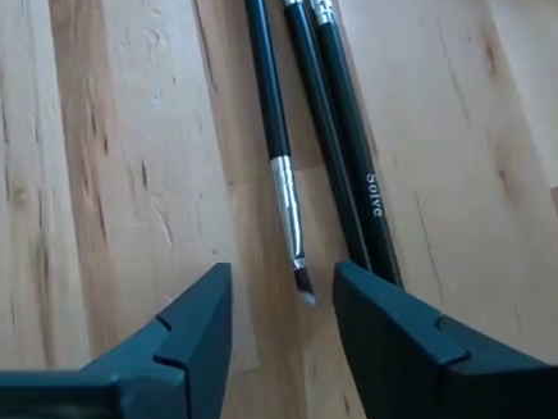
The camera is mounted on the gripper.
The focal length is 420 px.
The spot at (223,48) is at a depth of one hundred twenty-two millimetres.
The camera is separated from the spot at (374,4) by one hundred twenty-six millimetres.
Measured from the camera, the spot at (269,274) sits behind the spot at (227,278) by twenty millimetres.
The distance from the camera to the spot at (195,400) is sixty-one millimetres.
The spot at (172,354) lies at roughly fifty-nine millimetres from the camera.
The range from the camera to the spot at (252,24) is one hundred twenty-one millimetres.
